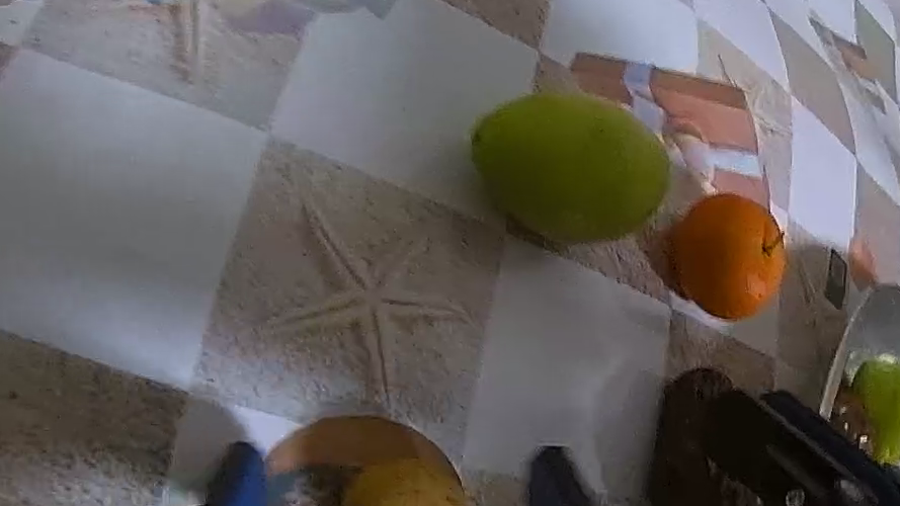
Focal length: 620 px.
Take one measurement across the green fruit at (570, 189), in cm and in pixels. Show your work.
Actual span ≈ 3.6 cm
Edge pixels: (570, 94), (570, 242)
Apparent span = 242 - 94 = 148 px
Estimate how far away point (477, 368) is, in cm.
15.2
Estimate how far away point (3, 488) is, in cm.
10.3
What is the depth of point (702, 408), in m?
0.16
